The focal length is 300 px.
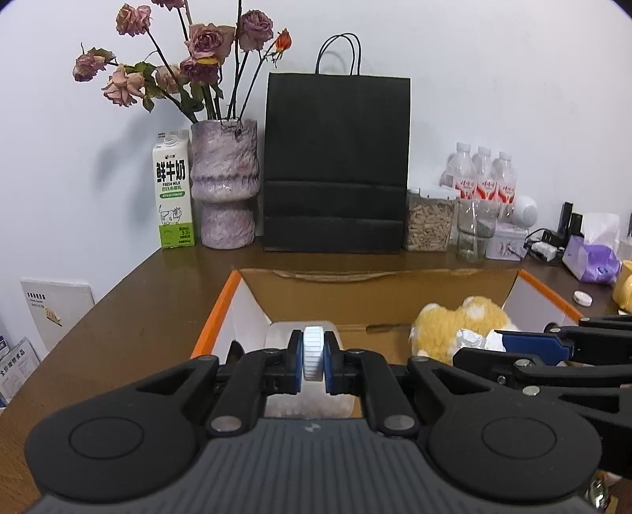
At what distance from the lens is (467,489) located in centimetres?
3.6

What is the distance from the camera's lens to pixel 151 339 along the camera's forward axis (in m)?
0.284

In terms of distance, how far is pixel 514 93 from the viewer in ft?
1.679

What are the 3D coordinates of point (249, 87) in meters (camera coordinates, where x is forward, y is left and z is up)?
(0.514, 0.132, 0.361)

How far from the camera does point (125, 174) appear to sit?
0.589m

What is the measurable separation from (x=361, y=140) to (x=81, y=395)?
53.1 cm

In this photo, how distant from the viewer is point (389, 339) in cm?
29.7

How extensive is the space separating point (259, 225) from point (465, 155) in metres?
0.469

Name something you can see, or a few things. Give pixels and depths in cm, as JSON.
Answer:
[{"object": "white ribbed bottle cap", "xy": [313, 353], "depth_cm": 11.9}]

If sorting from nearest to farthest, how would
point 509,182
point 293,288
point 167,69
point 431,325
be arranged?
1. point 431,325
2. point 293,288
3. point 167,69
4. point 509,182

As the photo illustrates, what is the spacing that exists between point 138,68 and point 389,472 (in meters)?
0.584

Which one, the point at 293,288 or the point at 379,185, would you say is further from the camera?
the point at 379,185

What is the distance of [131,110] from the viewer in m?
0.531

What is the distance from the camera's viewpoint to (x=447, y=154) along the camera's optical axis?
58.5 centimetres

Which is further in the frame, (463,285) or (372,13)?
(372,13)

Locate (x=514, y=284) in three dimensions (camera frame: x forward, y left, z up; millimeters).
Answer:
(303, -246, -24)

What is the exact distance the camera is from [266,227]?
526mm

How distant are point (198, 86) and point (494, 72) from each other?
65.5cm
